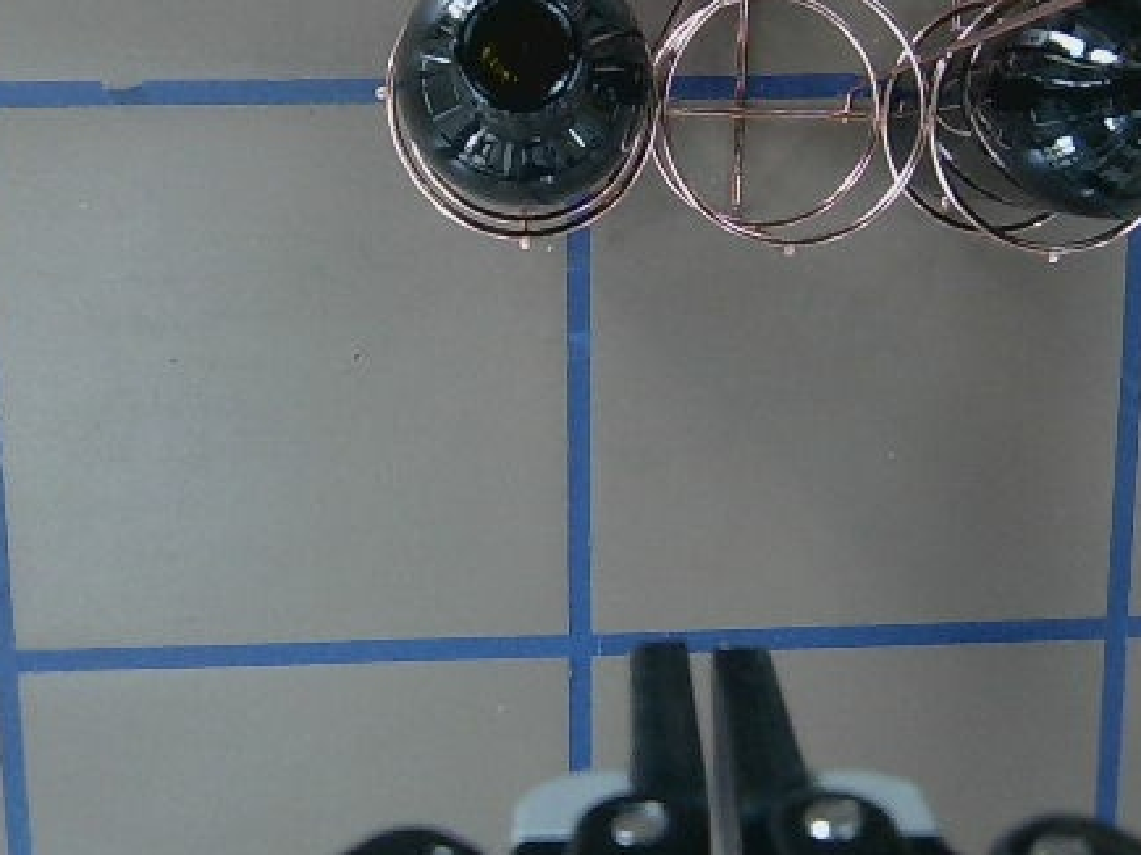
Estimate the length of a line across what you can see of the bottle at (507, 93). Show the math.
Real size ≈ 7.4 cm
Edges: (389, 93), (651, 93)
Size in pixels = 651 - 389 = 262 px
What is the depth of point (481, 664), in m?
0.53
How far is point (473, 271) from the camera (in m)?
0.50
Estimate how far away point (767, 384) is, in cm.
51.7
